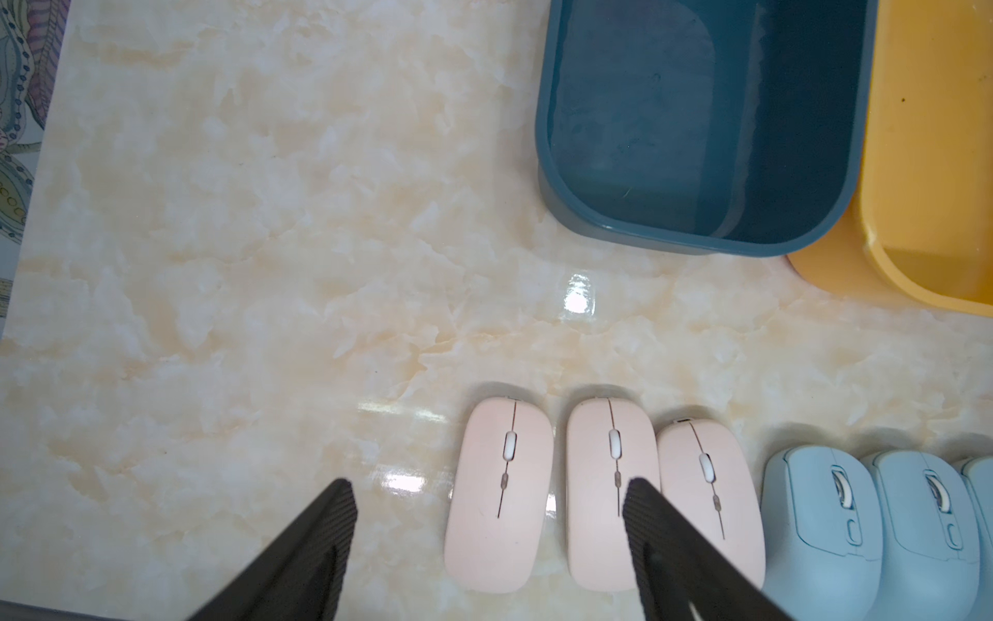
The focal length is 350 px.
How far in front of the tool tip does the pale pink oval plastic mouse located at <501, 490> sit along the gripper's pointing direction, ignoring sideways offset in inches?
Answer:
The remaining forward travel before the fingers are even with the pale pink oval plastic mouse located at <501, 490> is 2.9 in.
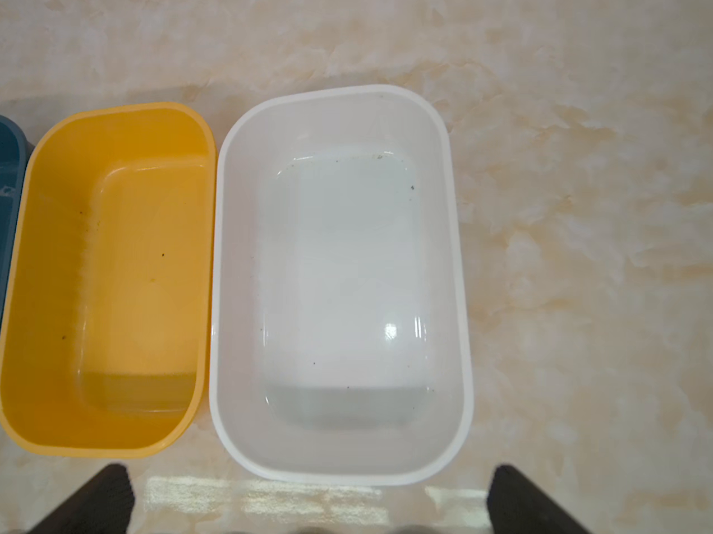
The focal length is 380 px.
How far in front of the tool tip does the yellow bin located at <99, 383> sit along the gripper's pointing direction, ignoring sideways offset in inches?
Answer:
The remaining forward travel before the fingers are even with the yellow bin located at <99, 383> is 7.5 in.
